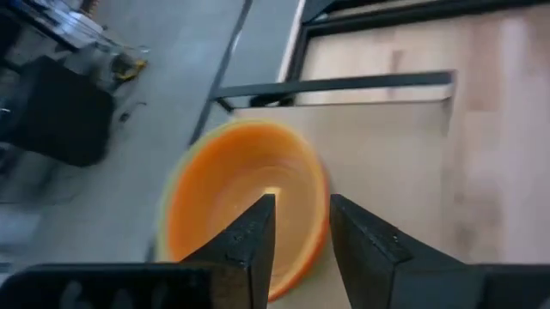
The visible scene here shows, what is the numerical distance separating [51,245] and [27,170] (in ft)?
3.190

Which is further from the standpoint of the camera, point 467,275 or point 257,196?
point 257,196

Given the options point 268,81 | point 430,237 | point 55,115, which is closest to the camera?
point 430,237

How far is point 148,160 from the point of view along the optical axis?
1880 mm

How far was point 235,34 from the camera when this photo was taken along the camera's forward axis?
6.609 ft

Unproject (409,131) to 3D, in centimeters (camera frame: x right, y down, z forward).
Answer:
(9.9, -1.9, 20.9)

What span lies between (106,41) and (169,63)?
1065mm

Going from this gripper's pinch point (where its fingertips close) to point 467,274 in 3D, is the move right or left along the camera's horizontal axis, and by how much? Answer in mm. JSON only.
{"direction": "right", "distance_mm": 17}

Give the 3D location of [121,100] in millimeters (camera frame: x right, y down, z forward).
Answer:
(-1317, -478, 2335)

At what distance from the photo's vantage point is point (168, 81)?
2143 mm

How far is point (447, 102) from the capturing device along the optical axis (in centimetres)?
20.5

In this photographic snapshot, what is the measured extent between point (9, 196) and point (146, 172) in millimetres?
1675

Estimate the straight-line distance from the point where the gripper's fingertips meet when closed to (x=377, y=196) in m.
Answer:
0.111

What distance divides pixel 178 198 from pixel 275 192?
0.237 ft

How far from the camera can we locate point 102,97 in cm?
222.3

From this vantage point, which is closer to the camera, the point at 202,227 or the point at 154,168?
the point at 202,227

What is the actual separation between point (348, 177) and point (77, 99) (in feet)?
7.870

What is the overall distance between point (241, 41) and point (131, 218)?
1389mm

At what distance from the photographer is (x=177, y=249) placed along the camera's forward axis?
189 millimetres

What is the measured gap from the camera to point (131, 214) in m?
1.755

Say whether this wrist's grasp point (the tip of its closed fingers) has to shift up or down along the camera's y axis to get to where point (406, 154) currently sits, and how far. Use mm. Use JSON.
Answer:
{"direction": "up", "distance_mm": 21}

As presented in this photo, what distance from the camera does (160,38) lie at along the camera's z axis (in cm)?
245.6

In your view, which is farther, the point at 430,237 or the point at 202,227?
the point at 202,227

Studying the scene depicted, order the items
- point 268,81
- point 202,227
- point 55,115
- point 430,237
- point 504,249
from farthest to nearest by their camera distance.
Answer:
point 55,115 > point 268,81 > point 504,249 > point 202,227 > point 430,237

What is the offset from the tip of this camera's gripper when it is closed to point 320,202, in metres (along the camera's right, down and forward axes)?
(0.014, 0.006, 0.045)

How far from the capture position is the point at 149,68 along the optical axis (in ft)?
7.655

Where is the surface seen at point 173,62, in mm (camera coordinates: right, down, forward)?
(-834, -762, 2215)
